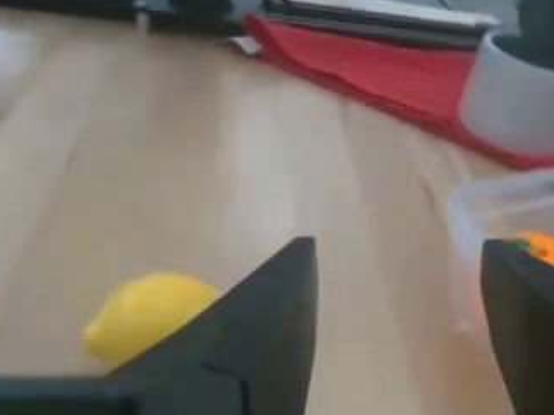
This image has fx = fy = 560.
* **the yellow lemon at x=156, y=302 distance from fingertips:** 145 millimetres.
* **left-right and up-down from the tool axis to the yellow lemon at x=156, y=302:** 83 millimetres to the left, 70 millimetres down.
